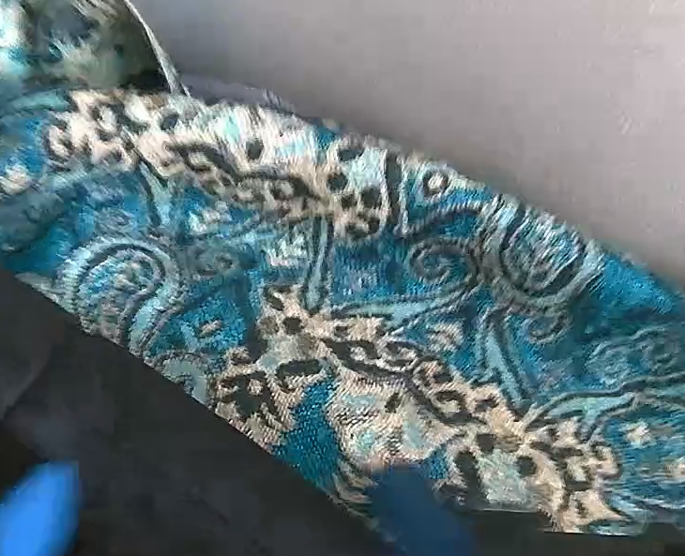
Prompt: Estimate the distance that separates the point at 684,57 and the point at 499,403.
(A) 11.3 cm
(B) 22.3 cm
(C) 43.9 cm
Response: A

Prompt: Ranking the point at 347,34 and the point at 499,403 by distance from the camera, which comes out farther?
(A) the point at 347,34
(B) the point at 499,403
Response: A

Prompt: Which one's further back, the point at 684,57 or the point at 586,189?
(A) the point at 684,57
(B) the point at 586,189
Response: B

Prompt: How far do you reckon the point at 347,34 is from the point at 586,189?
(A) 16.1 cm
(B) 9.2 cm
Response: B

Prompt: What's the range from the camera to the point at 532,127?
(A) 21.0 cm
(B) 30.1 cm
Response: A

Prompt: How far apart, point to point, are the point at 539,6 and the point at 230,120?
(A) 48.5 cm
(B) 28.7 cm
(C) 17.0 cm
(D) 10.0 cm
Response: D

